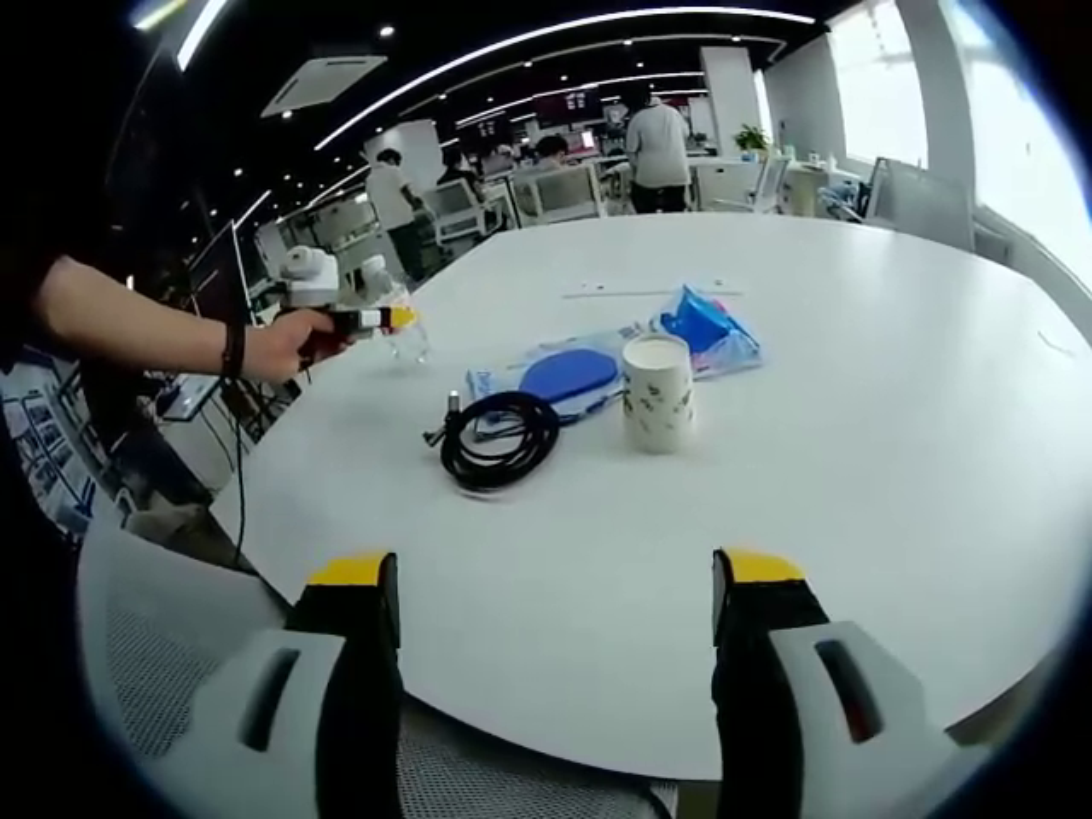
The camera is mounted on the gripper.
1. With x increasing toward the image's left edge, which of the patterned white cup or the bottle seen at (x=403, y=335) has the smaller x?
A. the patterned white cup B. the bottle
A.
2. When the patterned white cup is pulled away from the bottle seen at (x=403, y=335), which side of the patterned white cup goes first, right or left?
A. left B. right
B.
3. If the camera fired its flash, would the bottle seen at (x=403, y=335) catch more of that light than the patterned white cup?
A. yes B. no
B.
4. Rebuilding this photo as paper cutout layers, should the bottle seen at (x=403, y=335) be placed in front of the patterned white cup?
A. yes B. no
B.
